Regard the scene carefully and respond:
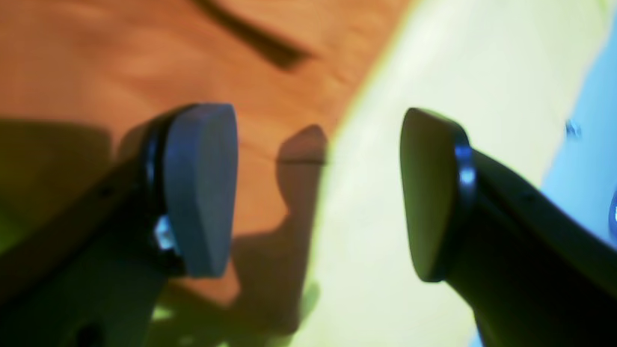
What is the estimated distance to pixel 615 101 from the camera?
394 millimetres

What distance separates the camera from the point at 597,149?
0.39m

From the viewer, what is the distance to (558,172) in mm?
335

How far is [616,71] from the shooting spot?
0.38 meters

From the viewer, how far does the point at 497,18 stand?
0.751ft

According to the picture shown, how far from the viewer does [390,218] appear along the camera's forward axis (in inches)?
8.13

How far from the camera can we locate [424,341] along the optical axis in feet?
0.83

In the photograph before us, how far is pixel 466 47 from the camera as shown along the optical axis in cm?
21.5

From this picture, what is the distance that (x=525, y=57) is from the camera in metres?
0.26

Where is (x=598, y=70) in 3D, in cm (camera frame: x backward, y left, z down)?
(-34.7, -25.3, -9.0)
